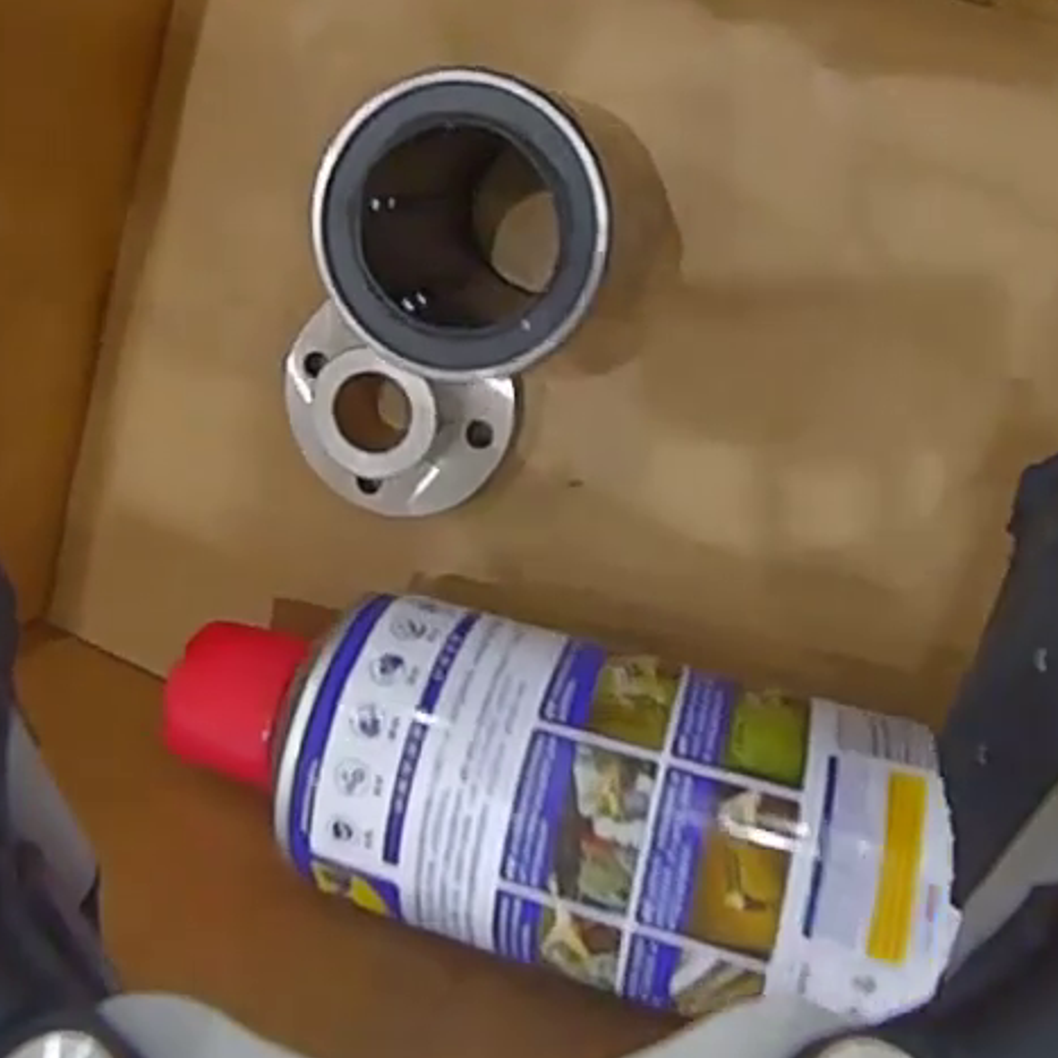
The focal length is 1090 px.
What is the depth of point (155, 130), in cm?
26.5
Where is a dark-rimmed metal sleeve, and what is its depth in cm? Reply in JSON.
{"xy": [465, 252], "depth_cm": 22.6}
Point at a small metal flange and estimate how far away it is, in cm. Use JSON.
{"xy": [397, 406], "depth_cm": 25.2}
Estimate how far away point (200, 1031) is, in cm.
6.3
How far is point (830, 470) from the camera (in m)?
0.231
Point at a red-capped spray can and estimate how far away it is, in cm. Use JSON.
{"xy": [594, 812], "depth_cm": 19.4}
